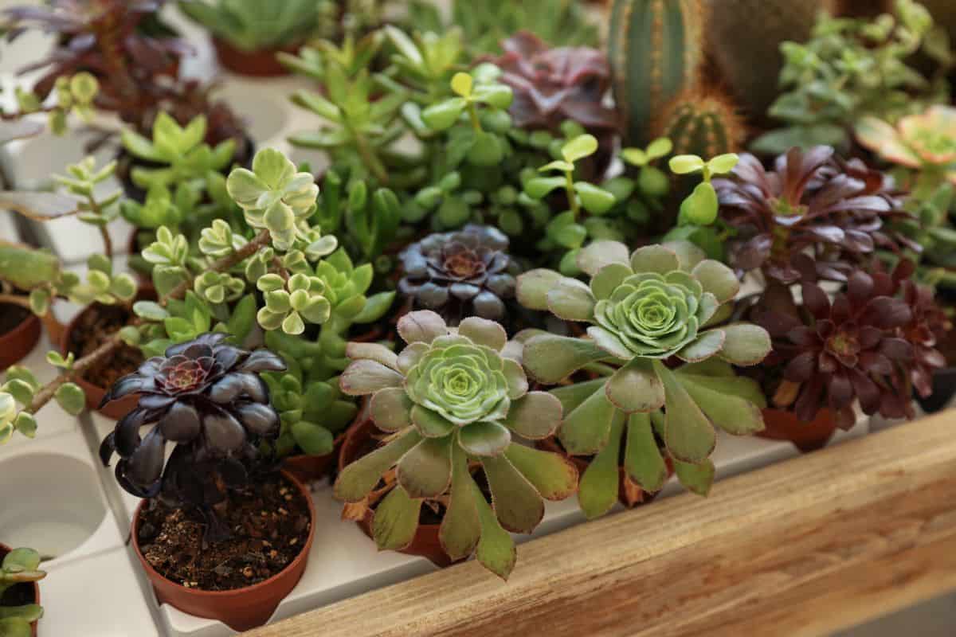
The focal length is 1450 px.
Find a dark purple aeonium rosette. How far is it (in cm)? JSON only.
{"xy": [195, 421], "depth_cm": 48.3}
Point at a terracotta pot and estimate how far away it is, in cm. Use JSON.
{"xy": [422, 532], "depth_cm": 53.5}
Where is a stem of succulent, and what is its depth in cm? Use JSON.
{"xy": [115, 337], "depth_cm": 57.0}
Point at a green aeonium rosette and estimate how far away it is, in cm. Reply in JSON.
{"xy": [636, 364], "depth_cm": 51.7}
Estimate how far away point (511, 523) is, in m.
0.51
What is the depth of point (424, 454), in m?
0.50
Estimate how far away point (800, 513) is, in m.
0.58
